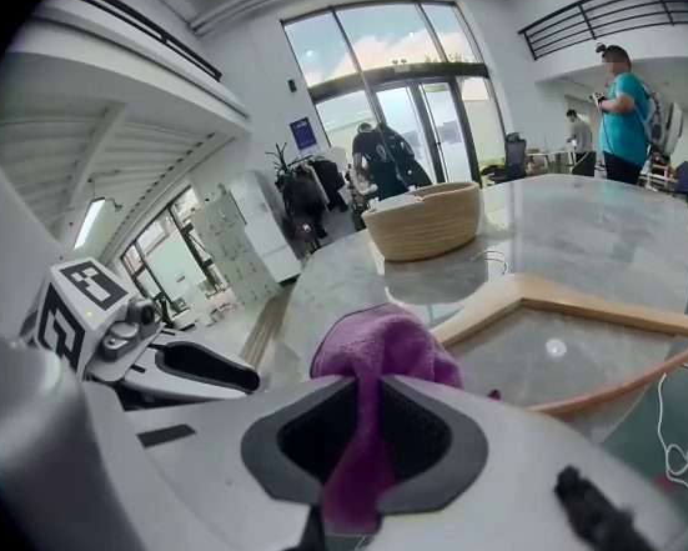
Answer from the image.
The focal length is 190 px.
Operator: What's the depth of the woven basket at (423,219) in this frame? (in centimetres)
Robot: 25.7 centimetres
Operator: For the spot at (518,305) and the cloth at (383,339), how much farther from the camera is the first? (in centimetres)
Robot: 2.9 centimetres
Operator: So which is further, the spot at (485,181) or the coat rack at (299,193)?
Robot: The spot at (485,181)
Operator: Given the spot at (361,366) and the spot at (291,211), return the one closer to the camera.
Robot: The spot at (361,366)
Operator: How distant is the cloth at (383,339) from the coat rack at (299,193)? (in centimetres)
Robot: 249.5 centimetres
